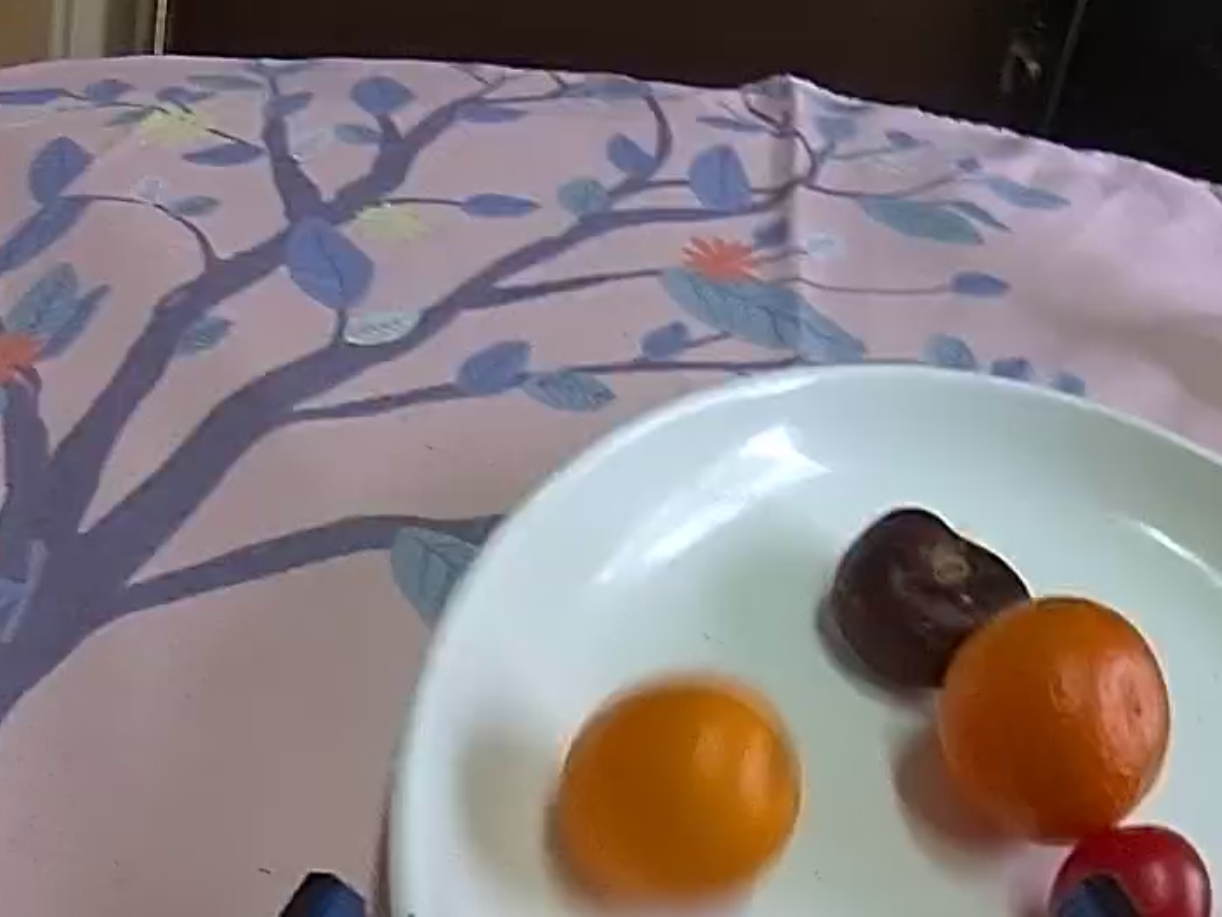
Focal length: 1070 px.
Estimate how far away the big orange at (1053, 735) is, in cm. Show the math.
Physical size ≈ 4.2 cm
Opposite edges: (1053, 598), (1053, 839)
Apparent size = 839 − 598 = 241 px
Depth = focal length × physical size / apparent size = 1070 × 4.2 / 241 = 18.6 cm
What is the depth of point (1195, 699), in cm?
23.1
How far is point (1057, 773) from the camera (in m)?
0.171
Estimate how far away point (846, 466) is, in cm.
23.8
